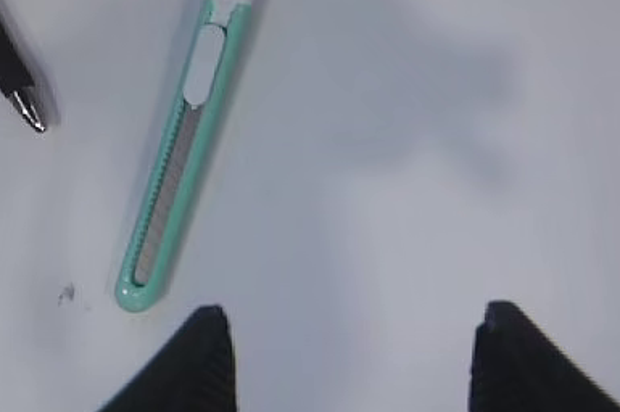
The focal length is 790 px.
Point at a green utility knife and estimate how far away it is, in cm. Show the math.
Position in the image: (173, 184)
Edge pixels: (163, 132), (210, 146)
Size in the image = √((210 − 163)² + (146 − 132)²) = 49 px
True size ≈ 1.7 cm
Distance from the camera = focal length × true size ÷ size in the image = 790 × 1.7 ÷ 49 = 27.4 cm
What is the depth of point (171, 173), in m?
0.279
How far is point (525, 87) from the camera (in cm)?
27.8
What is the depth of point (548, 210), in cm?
27.9
